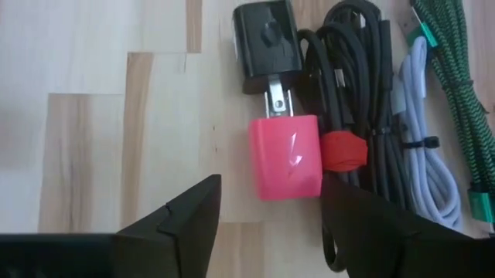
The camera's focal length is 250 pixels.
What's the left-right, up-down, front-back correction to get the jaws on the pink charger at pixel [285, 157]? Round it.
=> 1 cm to the right, 1 cm up and 1 cm forward
